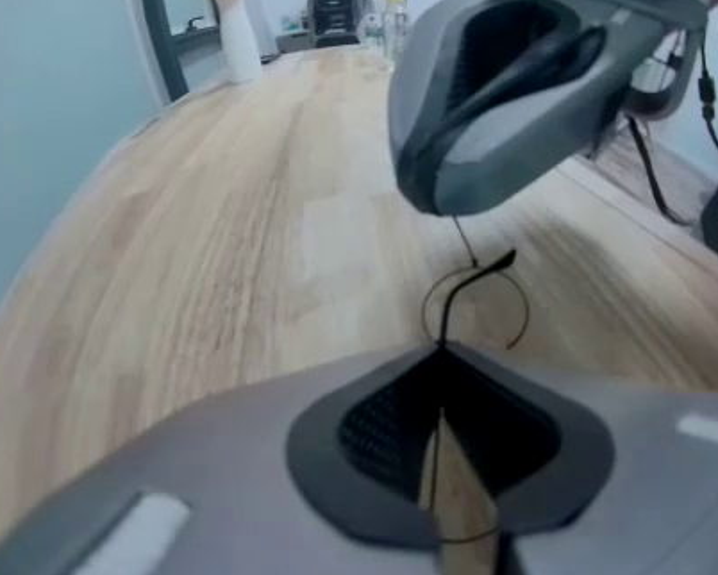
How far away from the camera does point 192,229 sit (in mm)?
233

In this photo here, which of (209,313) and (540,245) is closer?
(540,245)

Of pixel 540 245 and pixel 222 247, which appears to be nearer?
pixel 540 245

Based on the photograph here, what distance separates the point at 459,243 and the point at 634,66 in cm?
14.2

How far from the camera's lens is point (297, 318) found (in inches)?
6.49

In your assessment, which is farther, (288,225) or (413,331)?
(288,225)

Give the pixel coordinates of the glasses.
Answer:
(492, 265)

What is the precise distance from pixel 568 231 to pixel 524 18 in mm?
149

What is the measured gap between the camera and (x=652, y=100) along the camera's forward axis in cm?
5.9

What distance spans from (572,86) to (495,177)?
0.04 metres

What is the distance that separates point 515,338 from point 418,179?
0.10m

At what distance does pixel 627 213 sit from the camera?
0.483 ft

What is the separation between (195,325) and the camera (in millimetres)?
174

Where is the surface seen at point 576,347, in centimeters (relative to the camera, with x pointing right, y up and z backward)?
(11.0, -3.9, -11.6)

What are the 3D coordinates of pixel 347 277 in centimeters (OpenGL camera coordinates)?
(-0.7, 0.6, -17.5)

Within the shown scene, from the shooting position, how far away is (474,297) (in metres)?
0.15

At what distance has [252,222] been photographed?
0.22 metres

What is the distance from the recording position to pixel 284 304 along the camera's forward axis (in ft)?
0.56
